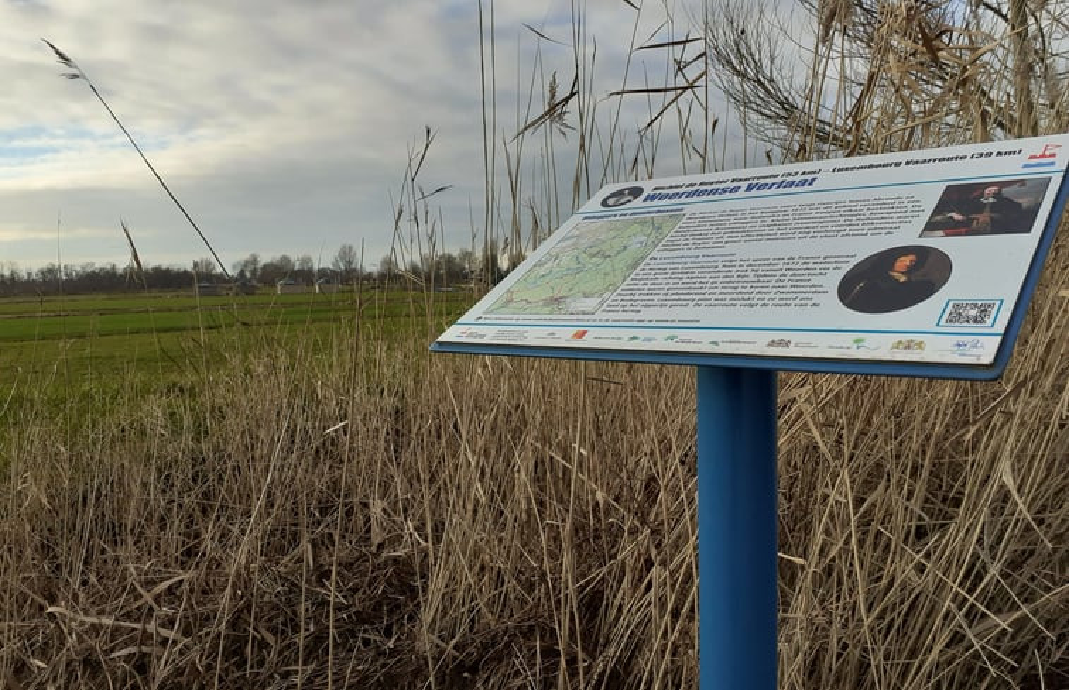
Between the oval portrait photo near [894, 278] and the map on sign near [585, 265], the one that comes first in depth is the oval portrait photo.
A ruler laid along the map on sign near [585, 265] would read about 30cm.
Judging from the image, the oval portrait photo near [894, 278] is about 12cm long.
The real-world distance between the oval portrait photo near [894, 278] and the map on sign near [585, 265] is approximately 48cm.
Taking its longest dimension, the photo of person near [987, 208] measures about 14cm.
